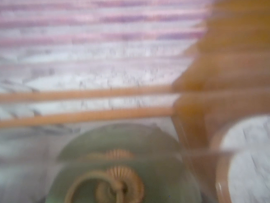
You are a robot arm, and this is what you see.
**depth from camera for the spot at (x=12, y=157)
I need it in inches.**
Its depth is about 5.9in.

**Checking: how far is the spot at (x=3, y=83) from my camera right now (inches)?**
The camera is 7.9in from the spot at (x=3, y=83).

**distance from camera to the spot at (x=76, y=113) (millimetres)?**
Close to 185mm.

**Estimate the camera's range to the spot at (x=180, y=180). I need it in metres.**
Approximately 0.084m.

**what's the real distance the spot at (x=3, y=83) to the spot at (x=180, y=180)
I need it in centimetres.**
Approximately 27.0cm.

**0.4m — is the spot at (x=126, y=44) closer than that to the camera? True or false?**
true

